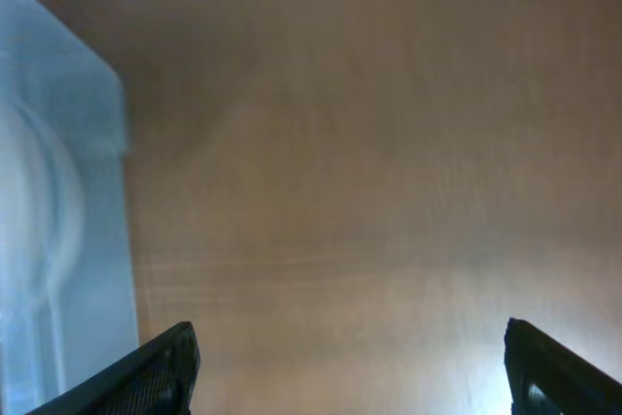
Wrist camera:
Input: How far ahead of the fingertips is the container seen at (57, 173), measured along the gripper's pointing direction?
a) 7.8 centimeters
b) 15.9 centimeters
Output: b) 15.9 centimeters
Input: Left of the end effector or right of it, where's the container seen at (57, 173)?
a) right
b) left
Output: b) left
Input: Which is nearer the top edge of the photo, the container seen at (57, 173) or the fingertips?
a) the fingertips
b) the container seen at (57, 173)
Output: b) the container seen at (57, 173)
